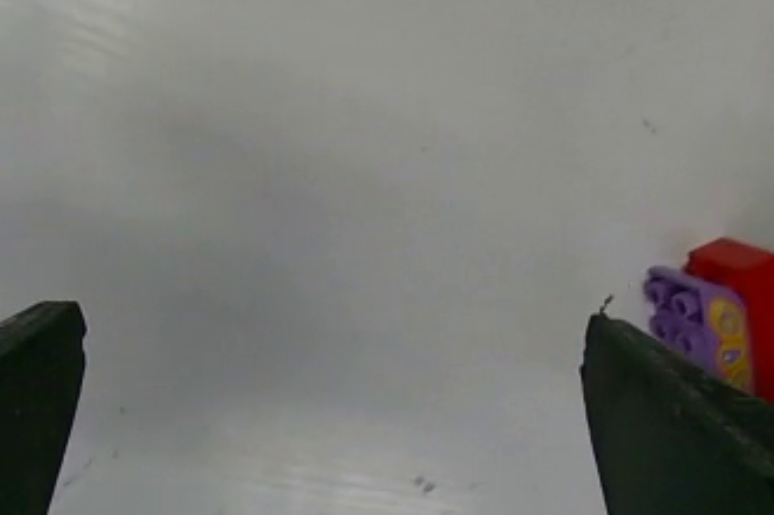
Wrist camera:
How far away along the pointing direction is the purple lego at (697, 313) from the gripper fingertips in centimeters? That'd be 11.3 centimeters.
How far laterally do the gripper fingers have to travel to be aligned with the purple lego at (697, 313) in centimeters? Something like 13.0 centimeters right.
